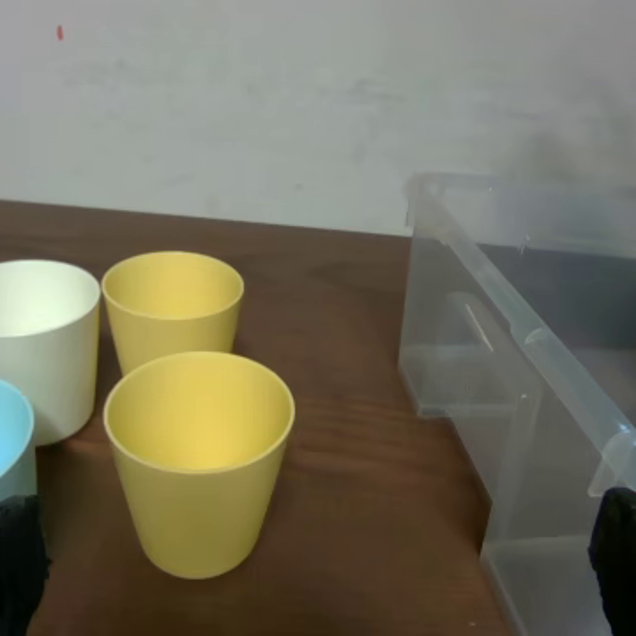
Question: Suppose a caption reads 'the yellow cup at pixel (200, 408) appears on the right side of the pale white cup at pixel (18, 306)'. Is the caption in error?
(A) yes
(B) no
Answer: B

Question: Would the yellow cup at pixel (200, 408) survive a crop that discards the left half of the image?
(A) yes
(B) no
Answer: B

